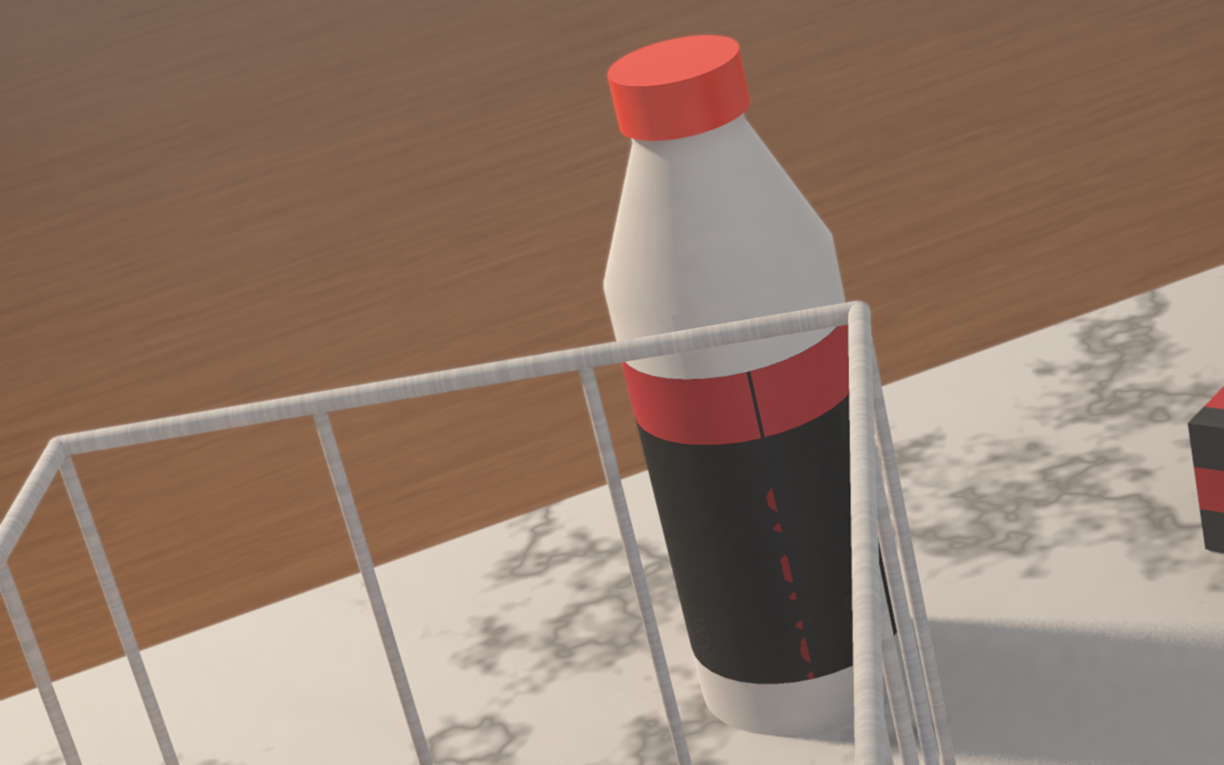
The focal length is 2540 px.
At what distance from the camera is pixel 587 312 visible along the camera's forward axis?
252.1 cm

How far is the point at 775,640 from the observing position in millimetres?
601

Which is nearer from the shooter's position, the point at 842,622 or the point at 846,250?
the point at 842,622

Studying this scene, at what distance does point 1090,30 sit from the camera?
2.928 m

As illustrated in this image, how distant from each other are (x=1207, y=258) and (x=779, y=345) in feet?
5.981

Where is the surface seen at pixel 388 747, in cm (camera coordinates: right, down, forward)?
(-5.7, 9.3, 64.8)

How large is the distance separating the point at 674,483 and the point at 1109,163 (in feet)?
6.714

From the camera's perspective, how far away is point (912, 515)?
2.278ft

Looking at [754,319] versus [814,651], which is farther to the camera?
[814,651]

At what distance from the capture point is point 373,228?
2.867 m

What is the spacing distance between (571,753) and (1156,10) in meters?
2.452

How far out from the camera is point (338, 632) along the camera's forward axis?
2.319 ft

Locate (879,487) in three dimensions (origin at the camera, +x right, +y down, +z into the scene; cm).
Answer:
(5.2, 2.0, 49.0)

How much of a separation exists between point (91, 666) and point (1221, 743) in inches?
64.21

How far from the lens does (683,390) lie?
57.5 centimetres

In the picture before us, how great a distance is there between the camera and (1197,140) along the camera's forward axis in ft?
8.430

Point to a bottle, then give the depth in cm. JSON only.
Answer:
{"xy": [740, 404], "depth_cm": 57.3}

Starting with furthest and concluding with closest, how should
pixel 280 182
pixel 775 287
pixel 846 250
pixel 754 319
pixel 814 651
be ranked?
pixel 280 182 > pixel 846 250 > pixel 814 651 > pixel 775 287 > pixel 754 319
